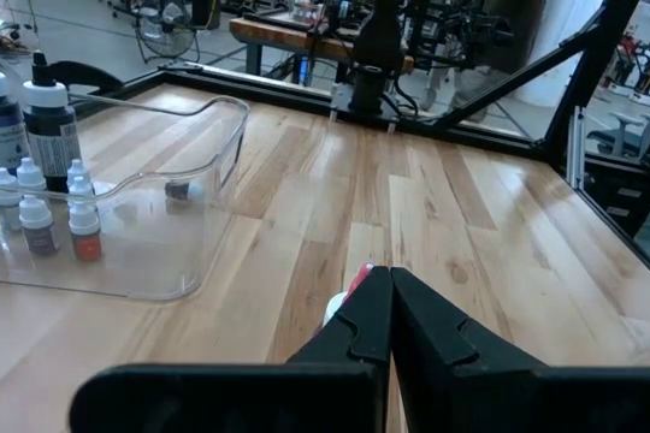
**Question:** Would the right arm have the shorter reach to the black cap seen at column 45, row 79, if arms stood at the photo's left and right edges?
**Answer:** no

**Question:** When the gripper slides sideways to push the small bottle seen at column 36, row 220, which side of the gripper leads, left or right, from the camera's view?
**Answer:** left

